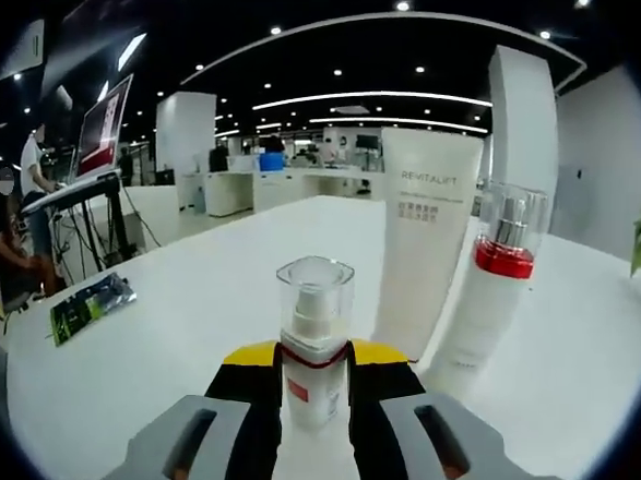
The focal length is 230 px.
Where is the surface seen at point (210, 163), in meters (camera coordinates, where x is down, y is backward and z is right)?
(-1.242, -3.260, -1.756)

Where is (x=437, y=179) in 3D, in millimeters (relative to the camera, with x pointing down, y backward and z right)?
(-33, -111, 63)

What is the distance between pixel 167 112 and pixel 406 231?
16.958ft

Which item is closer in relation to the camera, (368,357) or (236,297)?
(368,357)

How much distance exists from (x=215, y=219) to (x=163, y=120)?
105.21 inches

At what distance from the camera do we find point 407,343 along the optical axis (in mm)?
140

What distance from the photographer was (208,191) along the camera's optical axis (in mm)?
3406

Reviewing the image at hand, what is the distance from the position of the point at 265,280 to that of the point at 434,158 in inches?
10.97

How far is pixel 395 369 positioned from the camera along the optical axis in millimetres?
80

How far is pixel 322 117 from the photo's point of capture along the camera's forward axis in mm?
5228

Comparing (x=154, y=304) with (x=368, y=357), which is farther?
(x=154, y=304)

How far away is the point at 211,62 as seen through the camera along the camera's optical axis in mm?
2635

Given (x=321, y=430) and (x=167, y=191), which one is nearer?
(x=321, y=430)

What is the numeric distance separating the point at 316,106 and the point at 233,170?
3.214 m

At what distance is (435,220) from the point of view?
11.5 cm

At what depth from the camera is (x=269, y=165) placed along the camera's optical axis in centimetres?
288.5

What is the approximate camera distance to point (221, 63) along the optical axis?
289.4 centimetres

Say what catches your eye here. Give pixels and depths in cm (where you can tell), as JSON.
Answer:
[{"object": "red band", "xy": [503, 260]}, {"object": "person", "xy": [6, 247]}, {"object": "packet", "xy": [91, 304]}, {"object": "white table", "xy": [180, 345], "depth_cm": 18.8}, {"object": "tall white tube", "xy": [426, 236], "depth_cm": 11.8}, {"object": "small white pump bottle", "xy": [315, 296], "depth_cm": 8.9}]
